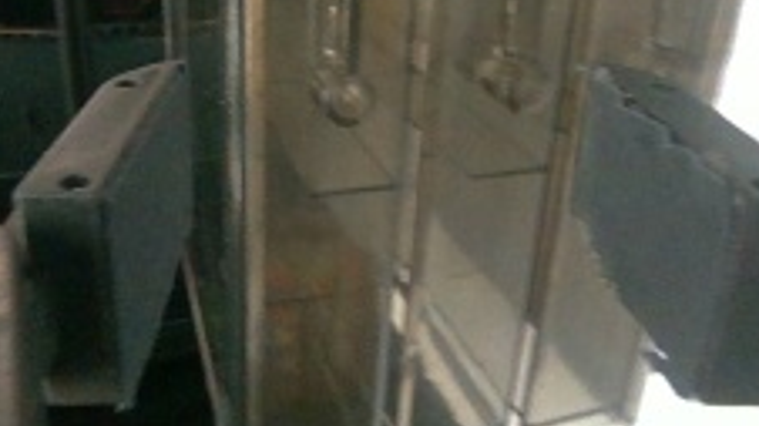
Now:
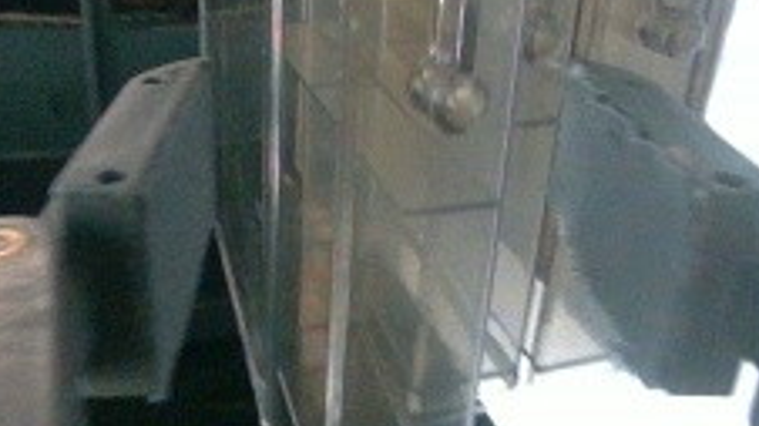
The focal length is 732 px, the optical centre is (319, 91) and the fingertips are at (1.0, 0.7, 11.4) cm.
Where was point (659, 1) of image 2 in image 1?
[654, 40]
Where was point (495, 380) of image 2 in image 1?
out of view
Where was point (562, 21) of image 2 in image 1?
[549, 64]
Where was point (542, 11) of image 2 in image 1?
[529, 57]
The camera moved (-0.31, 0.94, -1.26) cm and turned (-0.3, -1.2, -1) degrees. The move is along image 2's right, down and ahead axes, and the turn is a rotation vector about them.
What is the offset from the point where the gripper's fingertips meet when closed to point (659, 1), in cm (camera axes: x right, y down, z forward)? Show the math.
Same point in image 1: (654, 40)
Lens distortion: small
Corrected for the turn = (654, 40) rotated by (0.3, 1.2, 1) degrees = (674, 42)
Parallax in y = 42 - 1 = 41 px
Pixels from centre = 42 - 91 = -49 px
Depth = (focal length × move down - pixels from centre × move ahead) / parallax = (732 × 0.94 - (-49) × (-1.26)) / 41 = (688.08 - 61.74) / 41 = 626.34 / 41 = 15.3 cm
Right of the camera = (x - centre x) × depth / focal length = (659 - 319) × 15.3 / 732 = 7.1 cm
Down from the camera = (y - centre y) × depth / focal length = (1 - 91) × 15.3 / 732 = -1.9 cm
From the fingertips = (right, down, depth) - fingertips = (7.1, -1.9, 15.3) - (1.0, 0.7, 11.4) = (6.1, -2.6, 3.9) cm
If I closed now, would that point be between the fingertips? no
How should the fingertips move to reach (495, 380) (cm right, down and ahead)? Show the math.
Same point in image 1: out of view, so can't triangulate
Estimated depth ≈ 18.7 cm
Right of the camera = (x - centre x) × depth / focal length = (495 - 319) × 18.7 / 732 = 4.5 cm
Down from the camera = (y - centre y) × depth / focal length = (380 - 91) × 18.7 / 732 = 7.4 cm
From the fingertips = (right, down, depth) - fingertips = (4.5, 7.4, 18.7) - (1.0, 0.7, 11.4) = (3.5, 6.7, 7.3) cm
If I closed now, would that point be between the fingertips? no
